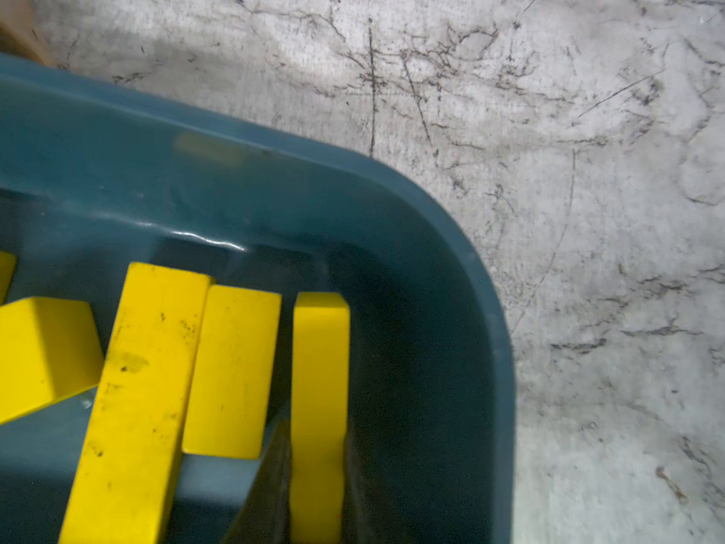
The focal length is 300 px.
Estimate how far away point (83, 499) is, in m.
0.093
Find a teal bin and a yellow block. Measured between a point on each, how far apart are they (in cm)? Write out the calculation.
Teal bin: pixel (74, 172), depth ~ 10.1 cm
Yellow block: pixel (225, 424), depth ~ 9.5 cm
Offset in the image plane ~ 9.1 cm
Depth offset = 10.1 - 9.5 = 0.6 cm
Straight-line distance = sqrt(offset in the image plane**2 + depth offset**2) = sqrt(9.1**2 + 0.6**2) = 9.1 cm
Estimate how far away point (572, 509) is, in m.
0.133
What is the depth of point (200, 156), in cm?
7.7
